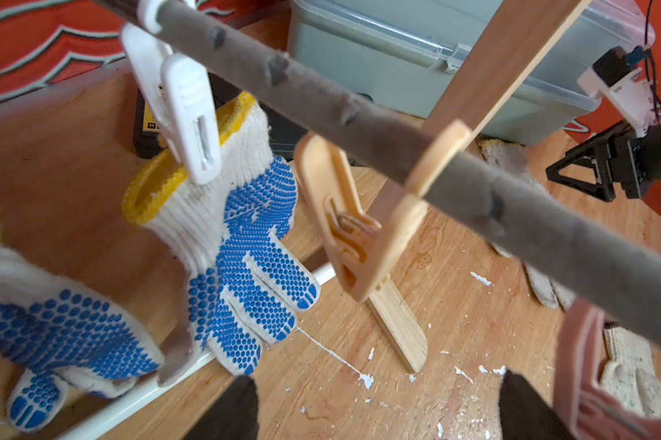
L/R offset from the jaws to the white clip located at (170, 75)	left: 69 millimetres
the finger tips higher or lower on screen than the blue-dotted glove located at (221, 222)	lower
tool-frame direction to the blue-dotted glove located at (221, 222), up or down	down
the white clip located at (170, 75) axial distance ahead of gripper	63 millimetres
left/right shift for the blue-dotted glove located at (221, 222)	left: 85 millimetres
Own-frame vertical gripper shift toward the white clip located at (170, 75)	up
